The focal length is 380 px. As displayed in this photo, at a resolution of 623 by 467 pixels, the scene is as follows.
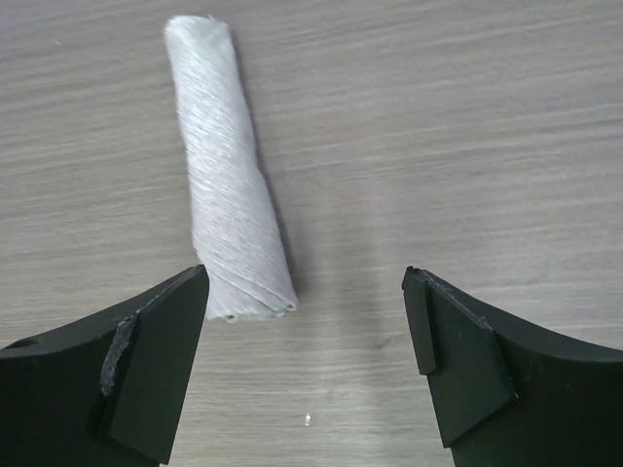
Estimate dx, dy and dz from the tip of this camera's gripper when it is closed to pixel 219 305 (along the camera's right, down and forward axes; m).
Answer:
(-0.058, 0.029, 0.100)

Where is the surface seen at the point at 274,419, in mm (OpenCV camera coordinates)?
(-28, 136, 277)

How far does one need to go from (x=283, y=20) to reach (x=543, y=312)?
0.306 m

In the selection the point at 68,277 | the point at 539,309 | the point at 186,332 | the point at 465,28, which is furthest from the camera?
the point at 68,277

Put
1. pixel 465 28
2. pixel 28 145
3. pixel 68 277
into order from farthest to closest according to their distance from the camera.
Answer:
pixel 28 145
pixel 68 277
pixel 465 28

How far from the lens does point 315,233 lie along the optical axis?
0.292 m

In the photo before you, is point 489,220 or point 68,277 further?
point 68,277

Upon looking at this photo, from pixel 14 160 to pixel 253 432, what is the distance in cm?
32.5

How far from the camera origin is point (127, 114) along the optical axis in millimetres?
337

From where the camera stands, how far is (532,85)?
0.282m

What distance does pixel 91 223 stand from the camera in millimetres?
326

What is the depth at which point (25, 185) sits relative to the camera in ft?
1.127

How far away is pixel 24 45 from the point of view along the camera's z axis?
0.368 m

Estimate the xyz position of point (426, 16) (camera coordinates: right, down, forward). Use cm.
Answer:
(9.2, -17.5, 30.4)

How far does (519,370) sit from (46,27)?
0.476 meters

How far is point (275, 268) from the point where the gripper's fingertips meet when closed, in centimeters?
11.1

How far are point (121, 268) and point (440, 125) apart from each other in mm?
280

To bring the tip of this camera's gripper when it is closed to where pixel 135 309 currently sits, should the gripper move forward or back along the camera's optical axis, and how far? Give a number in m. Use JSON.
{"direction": "back", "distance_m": 0.051}

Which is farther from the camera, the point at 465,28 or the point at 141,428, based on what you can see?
the point at 465,28

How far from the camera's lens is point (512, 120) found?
0.281 m

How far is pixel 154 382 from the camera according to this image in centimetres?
10.2

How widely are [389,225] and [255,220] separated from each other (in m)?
0.099

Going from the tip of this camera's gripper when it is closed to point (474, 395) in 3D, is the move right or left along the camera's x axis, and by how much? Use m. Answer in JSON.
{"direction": "right", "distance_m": 0.042}

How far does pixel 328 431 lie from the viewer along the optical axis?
10.61 inches

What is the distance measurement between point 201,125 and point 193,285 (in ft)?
0.574

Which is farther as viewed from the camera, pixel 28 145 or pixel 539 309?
pixel 28 145

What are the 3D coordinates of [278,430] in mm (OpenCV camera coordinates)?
(-25, 143, 275)
